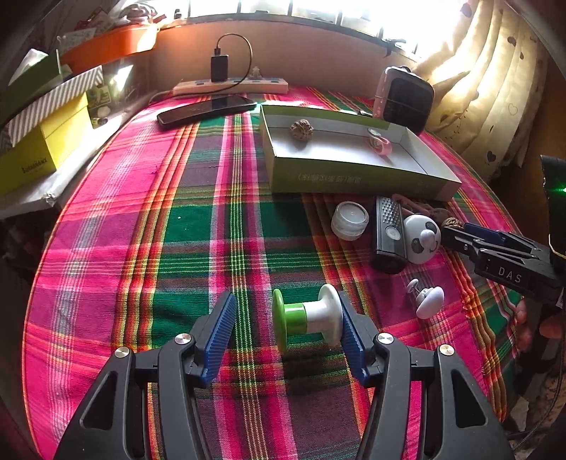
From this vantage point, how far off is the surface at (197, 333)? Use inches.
3.1
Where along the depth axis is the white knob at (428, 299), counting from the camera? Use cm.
11.7
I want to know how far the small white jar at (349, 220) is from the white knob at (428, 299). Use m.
0.081
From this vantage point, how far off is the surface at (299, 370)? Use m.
0.105
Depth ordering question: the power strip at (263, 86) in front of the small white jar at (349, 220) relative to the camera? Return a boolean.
false
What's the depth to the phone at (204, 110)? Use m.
0.279
